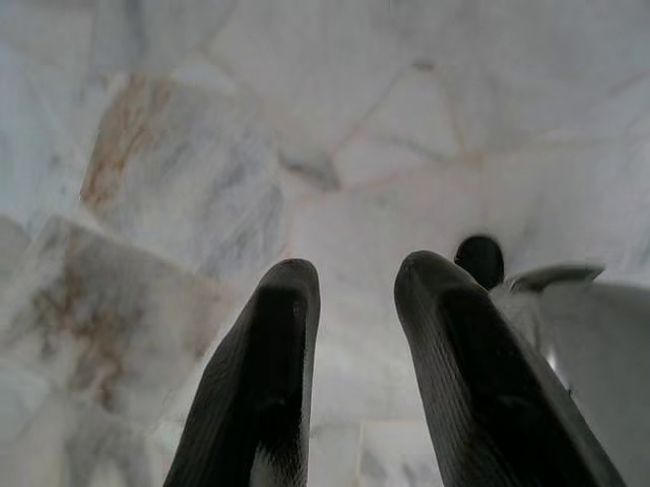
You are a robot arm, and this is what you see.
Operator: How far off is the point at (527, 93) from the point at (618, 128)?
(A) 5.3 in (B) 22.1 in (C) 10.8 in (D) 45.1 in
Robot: A
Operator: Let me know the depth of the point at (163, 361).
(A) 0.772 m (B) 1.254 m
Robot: A
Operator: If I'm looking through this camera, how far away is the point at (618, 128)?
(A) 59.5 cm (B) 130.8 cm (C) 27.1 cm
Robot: A
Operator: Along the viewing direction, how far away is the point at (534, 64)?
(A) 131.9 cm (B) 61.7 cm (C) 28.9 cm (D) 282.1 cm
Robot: B
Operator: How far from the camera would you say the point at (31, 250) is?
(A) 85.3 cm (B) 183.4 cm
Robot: A
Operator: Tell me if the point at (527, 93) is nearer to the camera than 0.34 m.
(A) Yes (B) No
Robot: B
